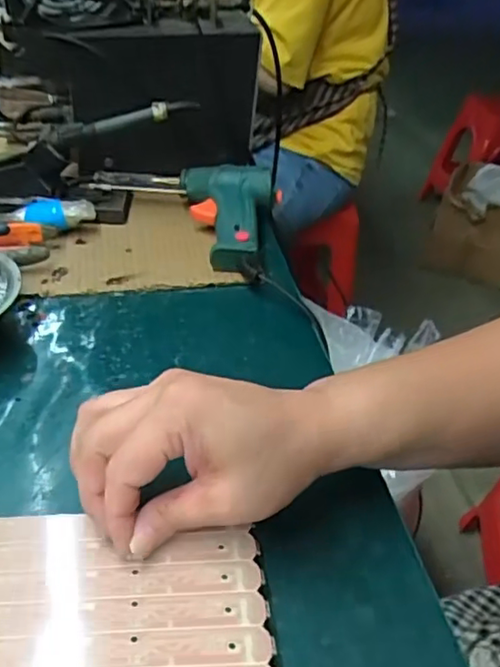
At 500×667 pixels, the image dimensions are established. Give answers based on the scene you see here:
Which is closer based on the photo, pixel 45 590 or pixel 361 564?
pixel 45 590

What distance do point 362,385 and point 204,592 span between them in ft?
0.423

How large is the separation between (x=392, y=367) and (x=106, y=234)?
33.7cm

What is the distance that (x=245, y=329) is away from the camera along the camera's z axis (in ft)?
1.541

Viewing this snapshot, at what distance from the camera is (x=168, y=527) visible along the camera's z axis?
27.0cm

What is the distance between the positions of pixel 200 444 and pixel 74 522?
9.2cm

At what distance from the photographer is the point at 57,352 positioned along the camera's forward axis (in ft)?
1.403

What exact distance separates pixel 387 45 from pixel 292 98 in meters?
0.220

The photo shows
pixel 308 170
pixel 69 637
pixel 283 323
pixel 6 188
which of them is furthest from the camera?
pixel 308 170

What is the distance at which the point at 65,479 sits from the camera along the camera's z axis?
1.088 feet

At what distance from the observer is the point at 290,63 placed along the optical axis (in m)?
1.133

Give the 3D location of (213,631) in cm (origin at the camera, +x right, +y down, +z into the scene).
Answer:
(-1.6, 13.1, 24.7)

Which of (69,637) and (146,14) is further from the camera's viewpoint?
(146,14)

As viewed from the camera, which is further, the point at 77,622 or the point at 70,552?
the point at 70,552

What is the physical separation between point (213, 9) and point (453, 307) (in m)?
1.665

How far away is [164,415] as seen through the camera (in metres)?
0.254

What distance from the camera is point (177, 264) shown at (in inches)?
20.65

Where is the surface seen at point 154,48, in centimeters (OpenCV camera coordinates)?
(-9.2, -25.5, 58.8)

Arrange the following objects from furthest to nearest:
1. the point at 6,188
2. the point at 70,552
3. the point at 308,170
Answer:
1. the point at 308,170
2. the point at 6,188
3. the point at 70,552

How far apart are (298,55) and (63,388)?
0.922m

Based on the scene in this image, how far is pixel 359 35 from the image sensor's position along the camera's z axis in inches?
48.70

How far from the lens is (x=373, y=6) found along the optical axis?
1235 millimetres

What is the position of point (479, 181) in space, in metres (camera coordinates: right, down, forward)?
(0.733, -0.472, 2.147)
